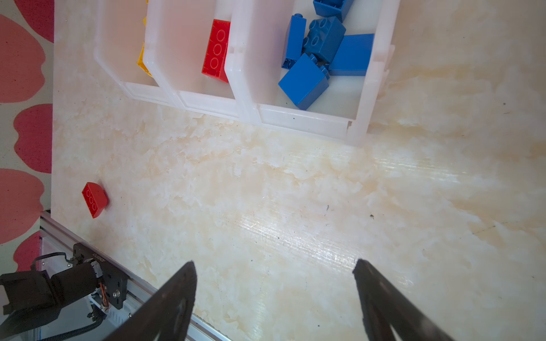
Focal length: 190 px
Q: The blue bin near [369, 94] on the left side of the tool? Return a boolean.
A: False
Q: Give the along-axis distance from the fingertip plane to the blue bin near [369, 94].
A: Approximately 7.9 centimeters.
Q: How much up-down offset separates the blue bin near [369, 94] from the TCP's approach line in the tool frame?
A: 6.7 centimeters up.
